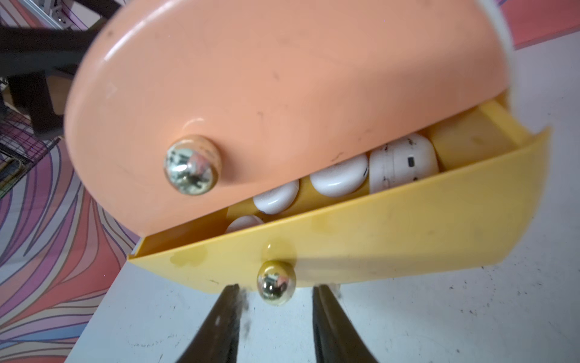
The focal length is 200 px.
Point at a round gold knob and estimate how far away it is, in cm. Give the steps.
Location: (276, 276)
Edge pixels: (257, 281), (295, 284)
Size in pixels = √((295 − 257)² + (284 − 281)²) = 38 px
Actual size ≈ 2.5 cm
Depth = focal length × actual size / size in pixels = 200 × 2.5 / 38 = 13.2 cm
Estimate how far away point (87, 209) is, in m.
0.536
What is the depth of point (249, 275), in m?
0.156
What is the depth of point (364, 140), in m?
0.073
